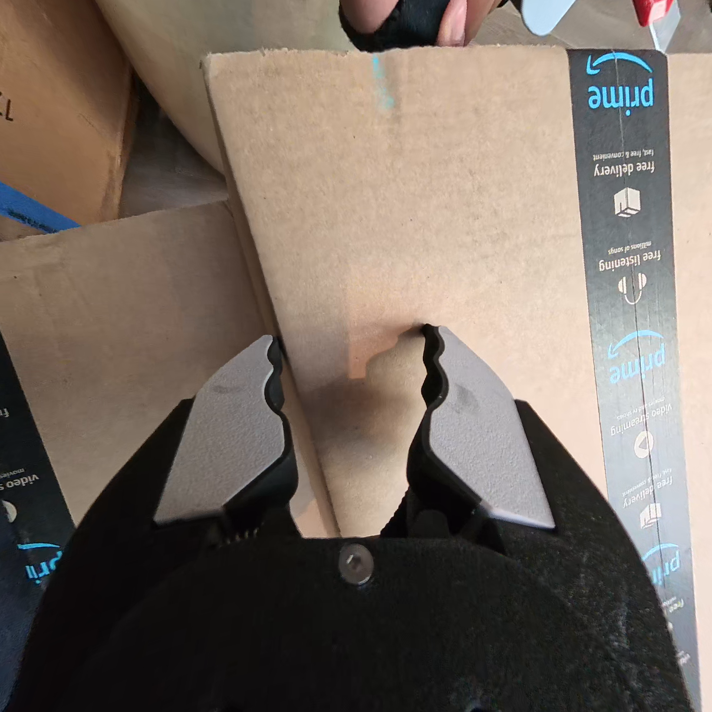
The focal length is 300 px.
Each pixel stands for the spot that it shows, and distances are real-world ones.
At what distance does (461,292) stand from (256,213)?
0.099 m

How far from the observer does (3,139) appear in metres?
0.382

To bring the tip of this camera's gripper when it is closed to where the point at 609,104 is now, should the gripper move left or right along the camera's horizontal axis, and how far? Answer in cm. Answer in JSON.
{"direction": "right", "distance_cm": 13.9}

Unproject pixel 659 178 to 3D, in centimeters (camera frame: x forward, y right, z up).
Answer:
(18.1, 18.4, 10.7)

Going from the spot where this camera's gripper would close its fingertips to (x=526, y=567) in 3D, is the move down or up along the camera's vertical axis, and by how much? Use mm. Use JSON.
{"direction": "down", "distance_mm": 47}

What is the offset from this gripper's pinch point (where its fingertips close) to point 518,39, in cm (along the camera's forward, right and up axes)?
(95.7, 59.8, 115.8)

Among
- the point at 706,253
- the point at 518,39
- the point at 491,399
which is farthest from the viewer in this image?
the point at 518,39

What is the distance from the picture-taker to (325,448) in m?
0.136

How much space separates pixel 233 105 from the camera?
112 millimetres

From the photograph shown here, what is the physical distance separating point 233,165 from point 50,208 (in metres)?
0.583

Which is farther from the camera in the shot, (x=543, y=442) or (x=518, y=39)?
(x=518, y=39)

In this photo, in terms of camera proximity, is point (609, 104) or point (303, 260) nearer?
point (303, 260)

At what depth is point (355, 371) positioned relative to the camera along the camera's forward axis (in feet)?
0.445

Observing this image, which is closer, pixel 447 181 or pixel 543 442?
pixel 543 442

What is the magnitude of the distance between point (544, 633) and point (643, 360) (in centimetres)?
21.7

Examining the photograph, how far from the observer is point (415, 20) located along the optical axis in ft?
0.440

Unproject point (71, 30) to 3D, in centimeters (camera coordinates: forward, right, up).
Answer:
(46.0, -43.9, 50.2)

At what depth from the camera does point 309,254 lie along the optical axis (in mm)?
125

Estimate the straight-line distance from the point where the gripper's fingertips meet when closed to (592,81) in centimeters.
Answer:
18.7

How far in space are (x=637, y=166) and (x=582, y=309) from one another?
9.1 centimetres

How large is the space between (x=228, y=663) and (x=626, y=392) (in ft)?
0.782

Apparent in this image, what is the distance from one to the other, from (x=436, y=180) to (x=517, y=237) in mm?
52

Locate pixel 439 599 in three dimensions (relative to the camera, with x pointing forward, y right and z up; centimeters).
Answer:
(4.6, 1.3, -3.7)

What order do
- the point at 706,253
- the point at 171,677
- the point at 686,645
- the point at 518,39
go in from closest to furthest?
the point at 171,677, the point at 706,253, the point at 686,645, the point at 518,39

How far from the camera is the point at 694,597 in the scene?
8.88 inches

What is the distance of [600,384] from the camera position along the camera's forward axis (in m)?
0.180

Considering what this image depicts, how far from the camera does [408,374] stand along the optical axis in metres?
0.143
